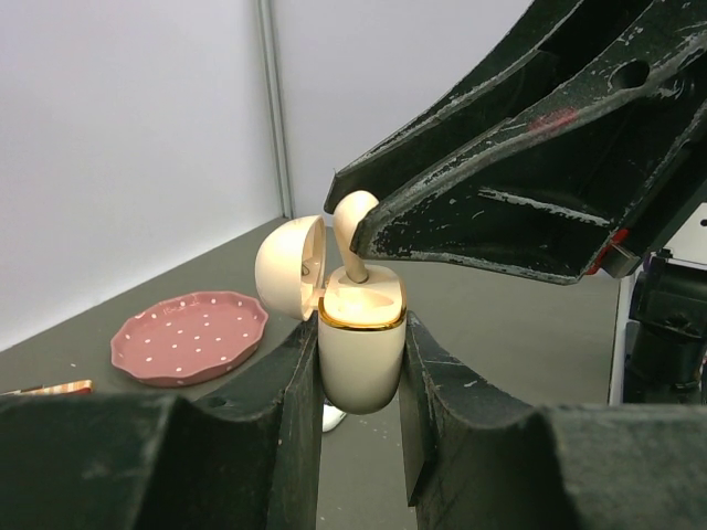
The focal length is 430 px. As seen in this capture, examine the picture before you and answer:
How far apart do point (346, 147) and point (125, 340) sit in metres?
0.572

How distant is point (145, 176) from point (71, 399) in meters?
0.797

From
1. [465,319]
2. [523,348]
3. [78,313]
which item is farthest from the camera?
[78,313]

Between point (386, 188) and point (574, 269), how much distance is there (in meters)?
0.068

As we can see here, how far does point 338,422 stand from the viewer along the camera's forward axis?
0.439 meters

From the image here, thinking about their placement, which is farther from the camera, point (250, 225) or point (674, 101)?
point (250, 225)

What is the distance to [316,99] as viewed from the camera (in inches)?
35.88

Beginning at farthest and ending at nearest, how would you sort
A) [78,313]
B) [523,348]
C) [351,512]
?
[78,313] → [523,348] → [351,512]

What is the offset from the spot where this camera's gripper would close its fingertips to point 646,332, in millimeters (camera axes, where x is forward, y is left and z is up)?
(296, -299, -51)

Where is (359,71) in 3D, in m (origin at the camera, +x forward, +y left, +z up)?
(0.836, -0.001, 0.379)

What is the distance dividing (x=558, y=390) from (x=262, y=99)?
805 millimetres

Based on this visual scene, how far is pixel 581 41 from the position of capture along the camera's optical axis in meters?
0.130

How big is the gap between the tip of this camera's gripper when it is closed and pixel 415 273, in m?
0.593

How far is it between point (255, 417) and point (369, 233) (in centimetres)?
6.5

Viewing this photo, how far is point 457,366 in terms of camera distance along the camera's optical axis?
9.7cm

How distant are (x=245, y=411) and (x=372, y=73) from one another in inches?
33.53

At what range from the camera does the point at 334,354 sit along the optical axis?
10.4cm

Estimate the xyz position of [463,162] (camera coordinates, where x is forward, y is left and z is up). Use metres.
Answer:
(0.112, -0.027, 0.027)

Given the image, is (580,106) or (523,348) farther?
(523,348)

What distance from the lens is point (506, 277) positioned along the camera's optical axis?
70.6 cm

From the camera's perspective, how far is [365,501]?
361mm

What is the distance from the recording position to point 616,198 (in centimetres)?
12.9

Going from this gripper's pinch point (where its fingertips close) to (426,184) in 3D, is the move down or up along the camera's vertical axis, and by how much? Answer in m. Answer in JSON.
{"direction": "up", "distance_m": 0.040}

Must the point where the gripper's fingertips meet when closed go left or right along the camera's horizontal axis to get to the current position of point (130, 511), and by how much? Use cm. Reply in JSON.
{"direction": "left", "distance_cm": 1.8}

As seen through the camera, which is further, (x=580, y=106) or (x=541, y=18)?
(x=541, y=18)

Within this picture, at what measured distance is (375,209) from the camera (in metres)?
0.115

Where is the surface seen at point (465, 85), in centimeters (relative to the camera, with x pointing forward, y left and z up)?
(13.0, -3.2, 5.5)
